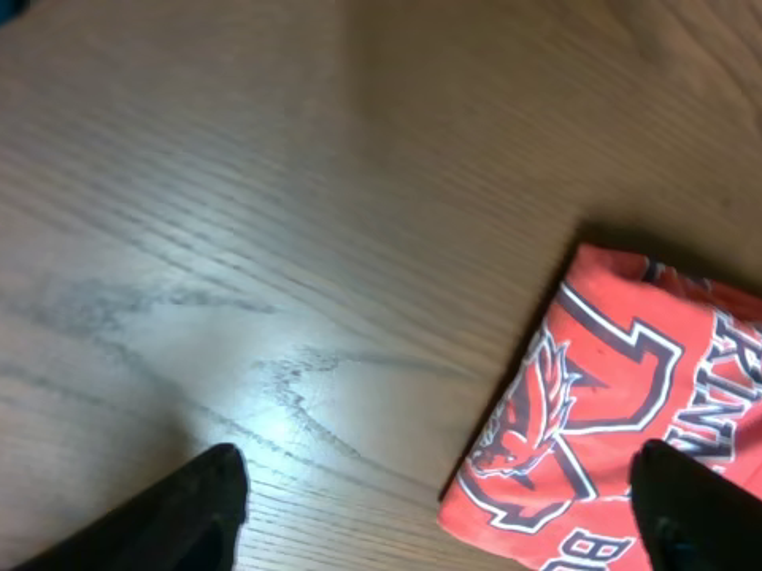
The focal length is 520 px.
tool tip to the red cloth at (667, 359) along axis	0.14 metres
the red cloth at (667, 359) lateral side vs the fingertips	right
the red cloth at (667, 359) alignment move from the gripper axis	right by 0.11 metres, then down by 0.07 metres
